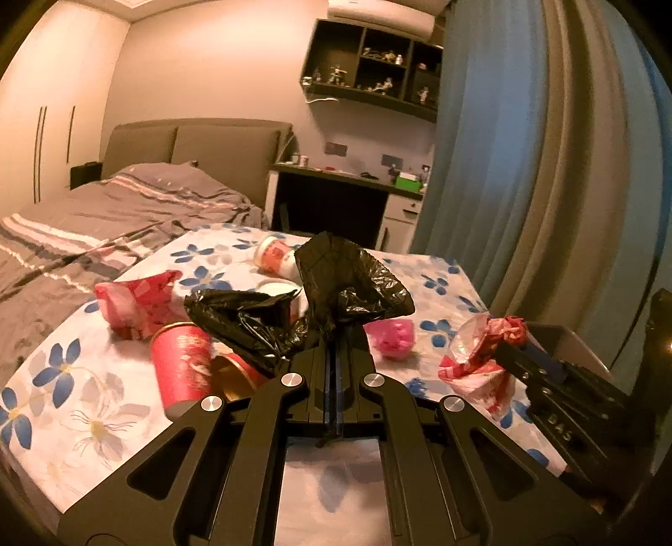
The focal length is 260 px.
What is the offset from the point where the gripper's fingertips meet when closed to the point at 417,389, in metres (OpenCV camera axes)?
(0.104, 0.116, 0.151)

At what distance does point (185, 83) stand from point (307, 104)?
1158 mm

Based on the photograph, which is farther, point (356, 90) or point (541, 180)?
point (356, 90)

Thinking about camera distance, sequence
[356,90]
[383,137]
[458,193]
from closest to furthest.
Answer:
[458,193] < [356,90] < [383,137]

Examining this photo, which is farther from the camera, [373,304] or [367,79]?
[367,79]

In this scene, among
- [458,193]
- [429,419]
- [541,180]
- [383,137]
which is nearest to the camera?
[429,419]

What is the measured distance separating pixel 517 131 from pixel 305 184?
1338 millimetres

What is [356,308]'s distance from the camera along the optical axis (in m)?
0.112

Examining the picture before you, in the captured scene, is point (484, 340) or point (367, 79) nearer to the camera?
point (484, 340)

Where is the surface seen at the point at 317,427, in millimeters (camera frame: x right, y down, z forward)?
(-5, 47, 65)

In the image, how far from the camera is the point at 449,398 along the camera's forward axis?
6.7cm

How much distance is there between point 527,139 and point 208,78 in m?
2.268

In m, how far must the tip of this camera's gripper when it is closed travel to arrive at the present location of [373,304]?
0.029

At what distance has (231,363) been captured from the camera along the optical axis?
0.208m

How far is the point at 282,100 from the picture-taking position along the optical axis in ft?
5.464

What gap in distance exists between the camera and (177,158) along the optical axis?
1.580m

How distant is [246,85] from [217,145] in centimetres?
59.0

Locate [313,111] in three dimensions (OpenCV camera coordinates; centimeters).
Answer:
(-16.1, -121.1, 172.0)

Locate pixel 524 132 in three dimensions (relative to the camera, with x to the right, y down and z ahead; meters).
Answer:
(0.604, -0.430, 0.556)

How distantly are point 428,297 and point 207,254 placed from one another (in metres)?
0.496

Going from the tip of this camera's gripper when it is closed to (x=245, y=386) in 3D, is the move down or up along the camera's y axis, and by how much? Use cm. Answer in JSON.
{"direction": "down", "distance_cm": 7.2}

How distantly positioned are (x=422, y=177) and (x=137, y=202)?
194.3 centimetres

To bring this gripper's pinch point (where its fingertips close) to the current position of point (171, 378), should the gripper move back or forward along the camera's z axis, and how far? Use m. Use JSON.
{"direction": "forward", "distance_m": 0.039}

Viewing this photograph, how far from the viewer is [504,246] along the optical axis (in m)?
0.653

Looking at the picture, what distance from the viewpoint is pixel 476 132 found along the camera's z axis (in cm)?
87.0

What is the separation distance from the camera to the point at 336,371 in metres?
0.089

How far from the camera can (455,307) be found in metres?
0.519
